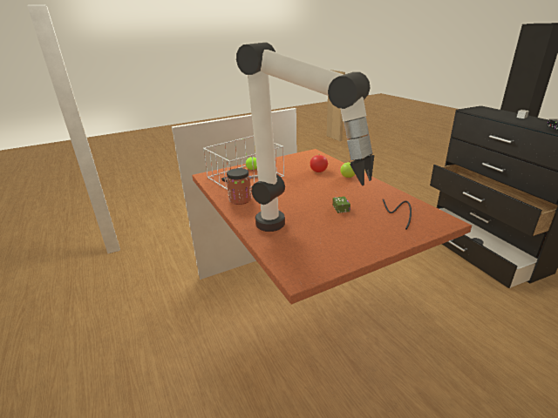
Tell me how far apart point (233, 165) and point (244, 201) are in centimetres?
65.9

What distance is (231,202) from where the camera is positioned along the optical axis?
51.75 inches

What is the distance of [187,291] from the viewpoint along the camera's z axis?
203.4cm

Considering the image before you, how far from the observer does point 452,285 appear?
6.550 feet

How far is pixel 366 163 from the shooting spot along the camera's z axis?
0.910 metres

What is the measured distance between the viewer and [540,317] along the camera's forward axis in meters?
1.762

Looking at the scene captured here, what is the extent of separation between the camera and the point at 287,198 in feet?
4.397

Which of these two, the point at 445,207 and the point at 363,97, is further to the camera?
the point at 445,207

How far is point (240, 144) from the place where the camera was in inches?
74.33

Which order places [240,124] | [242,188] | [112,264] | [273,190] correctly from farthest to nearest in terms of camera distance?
[112,264] → [240,124] → [242,188] → [273,190]

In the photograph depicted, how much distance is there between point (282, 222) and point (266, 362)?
794mm

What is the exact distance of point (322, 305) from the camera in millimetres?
1894

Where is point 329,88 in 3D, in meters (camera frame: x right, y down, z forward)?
(0.120, -0.289, 0.837)

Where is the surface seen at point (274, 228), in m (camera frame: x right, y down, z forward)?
(-0.015, 0.063, 1.125)

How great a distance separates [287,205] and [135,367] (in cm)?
104.5

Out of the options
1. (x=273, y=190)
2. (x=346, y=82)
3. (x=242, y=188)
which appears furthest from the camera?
(x=242, y=188)

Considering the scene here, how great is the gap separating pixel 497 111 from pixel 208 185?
1.799m

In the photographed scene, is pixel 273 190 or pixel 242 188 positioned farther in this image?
pixel 242 188

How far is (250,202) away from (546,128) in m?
1.577

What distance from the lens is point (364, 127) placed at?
85.1cm

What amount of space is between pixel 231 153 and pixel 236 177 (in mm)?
662

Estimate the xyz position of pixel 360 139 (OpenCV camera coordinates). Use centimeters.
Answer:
(19.8, -16.9, 85.1)

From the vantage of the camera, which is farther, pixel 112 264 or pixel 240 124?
pixel 112 264
